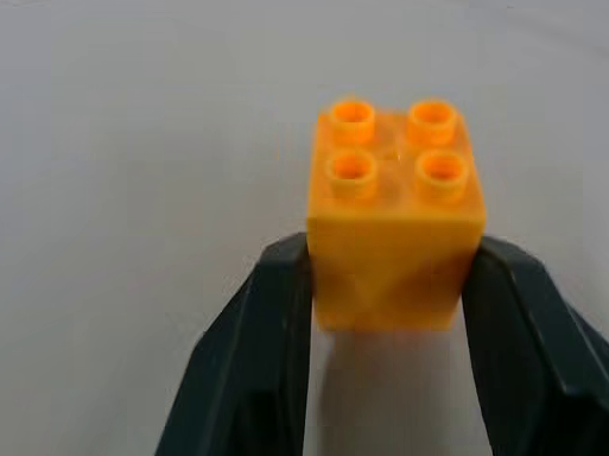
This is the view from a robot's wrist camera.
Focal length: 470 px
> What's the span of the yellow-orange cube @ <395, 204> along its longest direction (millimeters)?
45 mm.
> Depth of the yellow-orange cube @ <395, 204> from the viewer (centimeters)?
8.1 cm.
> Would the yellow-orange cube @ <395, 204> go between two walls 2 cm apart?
Nope.
